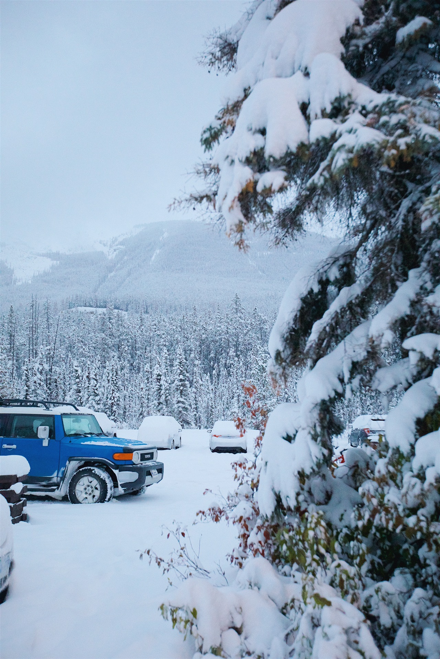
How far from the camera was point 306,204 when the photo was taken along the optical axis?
3508 millimetres

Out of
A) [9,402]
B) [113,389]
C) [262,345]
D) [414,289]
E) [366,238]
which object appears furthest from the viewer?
[262,345]

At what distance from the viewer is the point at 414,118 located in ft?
8.51

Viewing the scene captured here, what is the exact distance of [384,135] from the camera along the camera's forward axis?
8.50 ft

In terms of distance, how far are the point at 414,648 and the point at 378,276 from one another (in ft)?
8.40

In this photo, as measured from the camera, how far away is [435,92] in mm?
2979

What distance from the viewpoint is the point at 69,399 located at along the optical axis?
53.8m

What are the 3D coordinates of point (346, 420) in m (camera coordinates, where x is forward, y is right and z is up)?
(4.11, 1.29, -0.93)

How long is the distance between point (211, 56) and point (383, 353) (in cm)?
355

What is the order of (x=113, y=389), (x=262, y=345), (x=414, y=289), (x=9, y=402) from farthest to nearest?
(x=262, y=345) → (x=113, y=389) → (x=9, y=402) → (x=414, y=289)

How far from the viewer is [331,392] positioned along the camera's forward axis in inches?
117

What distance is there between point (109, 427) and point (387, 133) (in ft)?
65.8

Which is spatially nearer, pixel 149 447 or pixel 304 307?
pixel 304 307

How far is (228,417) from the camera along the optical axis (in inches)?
2473

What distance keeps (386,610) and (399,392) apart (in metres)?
1.59

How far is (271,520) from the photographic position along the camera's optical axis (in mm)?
3275

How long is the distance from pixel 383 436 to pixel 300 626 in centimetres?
176

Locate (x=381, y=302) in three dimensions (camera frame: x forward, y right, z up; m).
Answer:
(3.42, 1.38, 0.23)

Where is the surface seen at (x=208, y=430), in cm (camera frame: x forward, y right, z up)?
(3077, -91, -773)

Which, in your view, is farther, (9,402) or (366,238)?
(9,402)

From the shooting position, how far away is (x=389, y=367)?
10.2 ft

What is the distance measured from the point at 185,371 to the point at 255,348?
57.2 feet

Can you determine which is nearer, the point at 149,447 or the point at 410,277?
the point at 410,277
